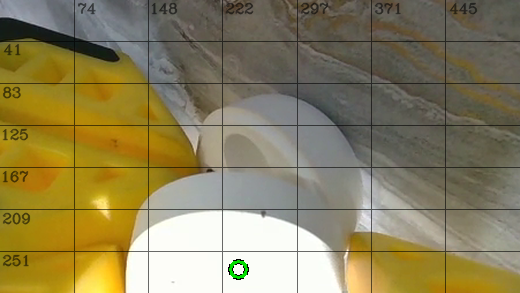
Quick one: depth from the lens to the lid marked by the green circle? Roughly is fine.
Approximately 8 cm.
